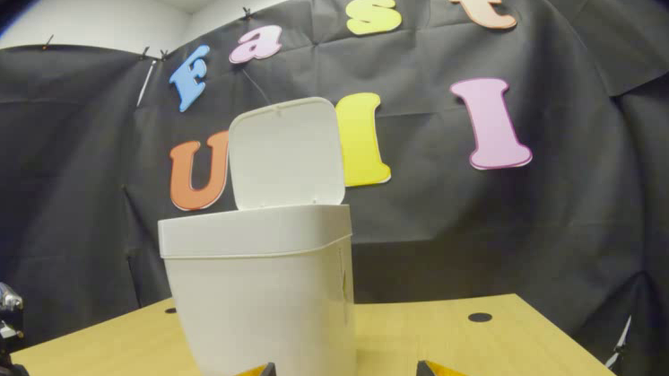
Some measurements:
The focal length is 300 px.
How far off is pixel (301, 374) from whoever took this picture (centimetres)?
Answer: Estimated at 23.2 centimetres.
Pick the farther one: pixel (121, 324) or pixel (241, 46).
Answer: That's pixel (241, 46).
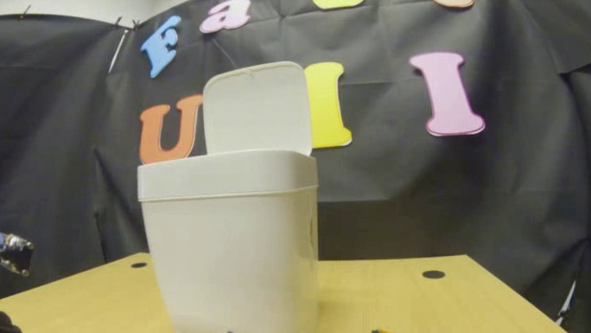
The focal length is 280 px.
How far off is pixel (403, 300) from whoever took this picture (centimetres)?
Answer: Estimated at 42.2 centimetres.
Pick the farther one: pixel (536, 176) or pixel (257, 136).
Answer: That's pixel (536, 176).
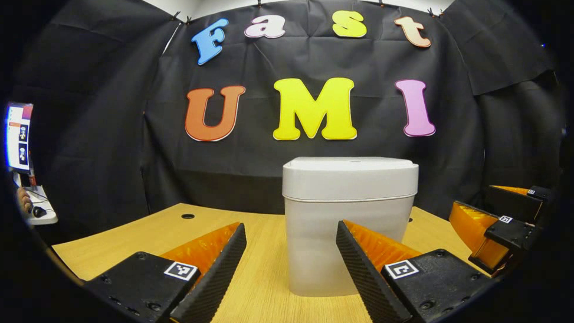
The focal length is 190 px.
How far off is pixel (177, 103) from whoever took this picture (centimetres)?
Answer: Estimated at 76.0 centimetres.
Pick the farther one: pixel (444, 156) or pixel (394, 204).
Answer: That's pixel (444, 156).
